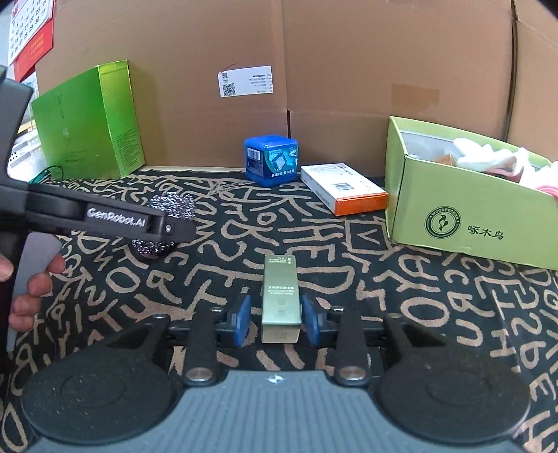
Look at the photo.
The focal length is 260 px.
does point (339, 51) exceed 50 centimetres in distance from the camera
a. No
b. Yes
a. No
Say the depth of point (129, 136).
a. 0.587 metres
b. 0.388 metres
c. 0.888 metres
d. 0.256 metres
b. 0.388 metres
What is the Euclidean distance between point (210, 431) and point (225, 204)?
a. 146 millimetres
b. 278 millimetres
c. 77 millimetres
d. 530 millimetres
b. 278 millimetres
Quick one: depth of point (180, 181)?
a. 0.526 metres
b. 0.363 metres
b. 0.363 metres
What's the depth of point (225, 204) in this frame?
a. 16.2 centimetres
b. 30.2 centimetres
b. 30.2 centimetres
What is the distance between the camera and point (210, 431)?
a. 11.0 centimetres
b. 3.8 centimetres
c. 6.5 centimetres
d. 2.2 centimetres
b. 3.8 centimetres
